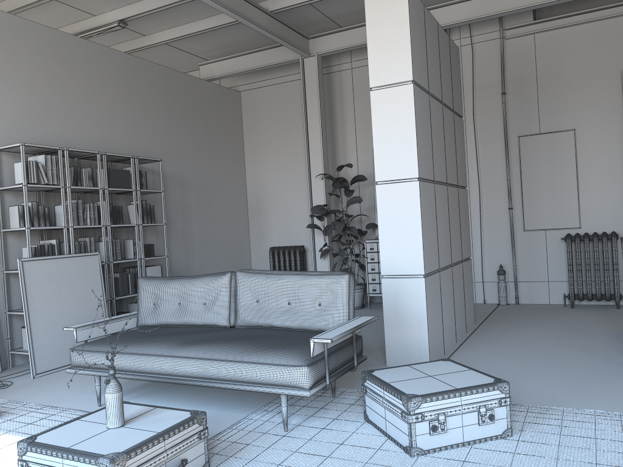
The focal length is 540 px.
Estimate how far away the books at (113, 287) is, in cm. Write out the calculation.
Endpoints: (112, 275), (114, 297)
Real size ~ 26.2 cm
Size in pixels = sqrt((114 - 112)**2 + (297 - 275)**2) = 22 px
Depth = focal length * real size / size in pixels = 540 * 26.2 / 22 = 643.1 cm
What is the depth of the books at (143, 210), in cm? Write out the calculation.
Endpoints: (142, 200), (142, 223)
Real size ~ 29.3 cm
Size in pixels = 223 - 200 = 23 px
Depth = focal length * real size / size in pixels = 540 * 29.3 / 23 = 687.9 cm
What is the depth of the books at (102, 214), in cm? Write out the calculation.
Endpoints: (103, 201), (104, 225)
Real size ~ 28.4 cm
Size in pixels = sqrt((104 - 103)**2 + (225 - 201)**2) = 24 px
Depth = focal length * real size / size in pixels = 540 * 28.4 / 24 = 639.0 cm
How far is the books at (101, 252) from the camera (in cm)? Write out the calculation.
Endpoints: (99, 241), (101, 262)
Real size ~ 24.1 cm
Size in pixels = sqrt((101 - 99)**2 + (262 - 241)**2) = 21 px
Depth = focal length * real size / size in pixels = 540 * 24.1 / 21 = 619.7 cm
